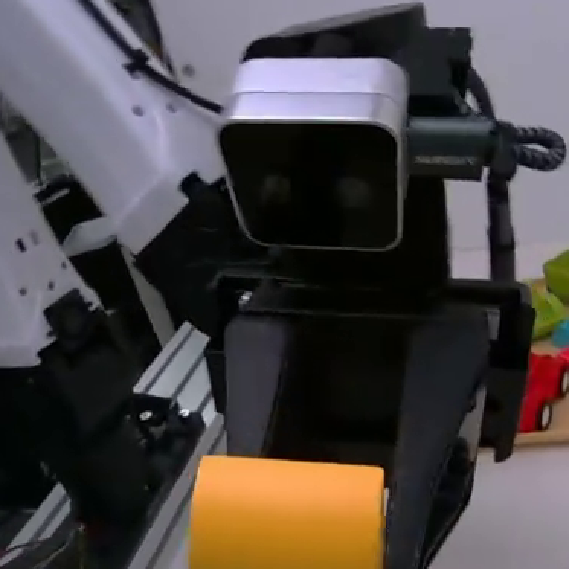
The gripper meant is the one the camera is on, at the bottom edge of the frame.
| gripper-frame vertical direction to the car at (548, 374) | Down. |
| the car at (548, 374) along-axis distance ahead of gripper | 36.4 cm. |
